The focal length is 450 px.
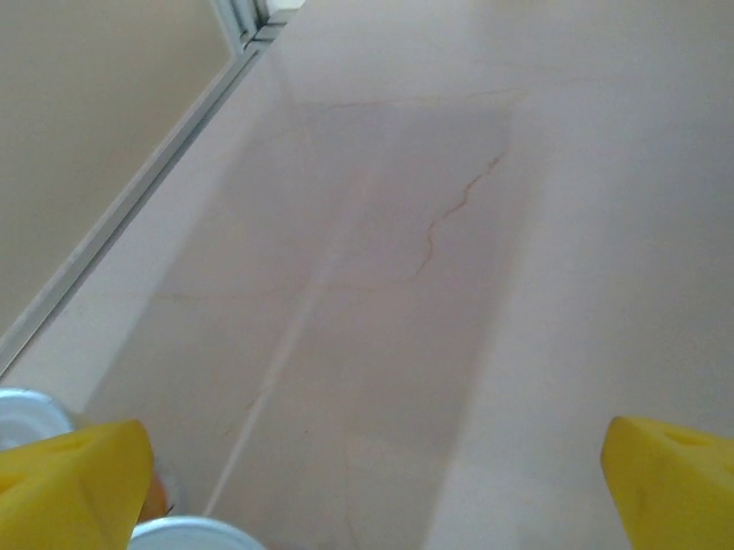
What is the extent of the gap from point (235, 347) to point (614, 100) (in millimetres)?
260

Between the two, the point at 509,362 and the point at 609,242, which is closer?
the point at 509,362

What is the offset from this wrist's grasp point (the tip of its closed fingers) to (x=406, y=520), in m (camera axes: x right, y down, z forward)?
(0.012, 0.051, 0.063)

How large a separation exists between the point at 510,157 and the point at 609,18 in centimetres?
16.9

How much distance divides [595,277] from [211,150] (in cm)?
24.5

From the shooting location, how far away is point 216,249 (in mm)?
247

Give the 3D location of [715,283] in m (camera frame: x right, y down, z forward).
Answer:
(0.149, 0.004, 0.191)

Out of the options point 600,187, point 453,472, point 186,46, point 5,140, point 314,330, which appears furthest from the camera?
point 186,46

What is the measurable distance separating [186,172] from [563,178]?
229 mm

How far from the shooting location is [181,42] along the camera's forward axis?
0.40 meters

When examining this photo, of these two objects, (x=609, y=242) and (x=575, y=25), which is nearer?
(x=609, y=242)

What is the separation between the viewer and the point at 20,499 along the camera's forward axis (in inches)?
2.50

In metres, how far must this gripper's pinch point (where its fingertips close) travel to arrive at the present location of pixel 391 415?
0.09

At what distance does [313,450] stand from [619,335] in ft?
0.43

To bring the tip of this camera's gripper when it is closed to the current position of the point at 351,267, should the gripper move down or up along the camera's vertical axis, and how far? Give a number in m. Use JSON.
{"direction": "up", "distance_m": 0.038}

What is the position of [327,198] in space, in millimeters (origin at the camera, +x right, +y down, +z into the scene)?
(-23, -43, 258)

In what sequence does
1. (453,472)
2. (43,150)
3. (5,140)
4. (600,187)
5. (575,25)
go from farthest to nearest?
1. (575,25)
2. (43,150)
3. (5,140)
4. (600,187)
5. (453,472)

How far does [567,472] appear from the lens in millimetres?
158

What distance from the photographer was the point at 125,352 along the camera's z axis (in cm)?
21.6

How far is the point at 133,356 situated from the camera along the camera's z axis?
21.4cm

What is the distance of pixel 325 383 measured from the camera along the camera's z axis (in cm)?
19.1

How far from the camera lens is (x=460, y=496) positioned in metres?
0.16

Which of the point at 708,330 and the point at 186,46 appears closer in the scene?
the point at 708,330

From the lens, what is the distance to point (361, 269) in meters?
0.22

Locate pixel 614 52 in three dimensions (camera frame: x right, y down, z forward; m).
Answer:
(0.166, -0.150, 0.300)

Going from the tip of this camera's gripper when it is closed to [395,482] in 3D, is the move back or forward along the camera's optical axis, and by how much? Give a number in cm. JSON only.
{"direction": "forward", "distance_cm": 7.1}

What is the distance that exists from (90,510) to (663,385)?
0.19 meters
